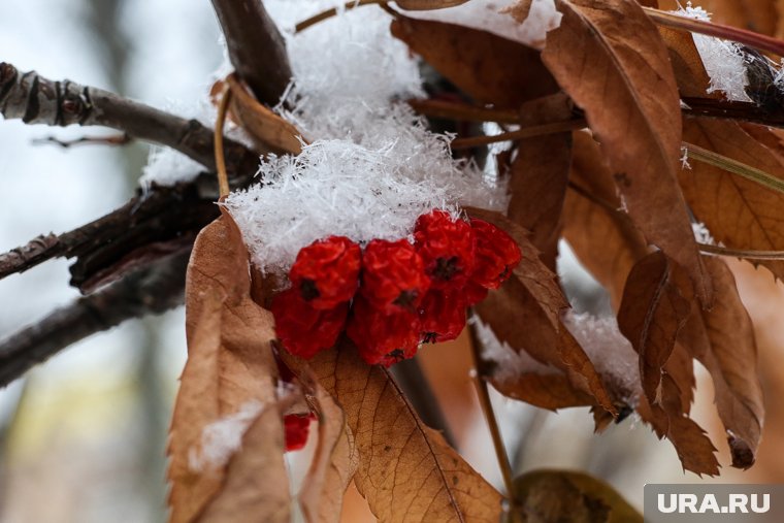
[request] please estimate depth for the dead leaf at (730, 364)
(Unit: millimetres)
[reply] 143 millimetres
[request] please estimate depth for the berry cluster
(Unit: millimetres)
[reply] 113 millimetres
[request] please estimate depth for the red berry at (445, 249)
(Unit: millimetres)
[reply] 118 millimetres
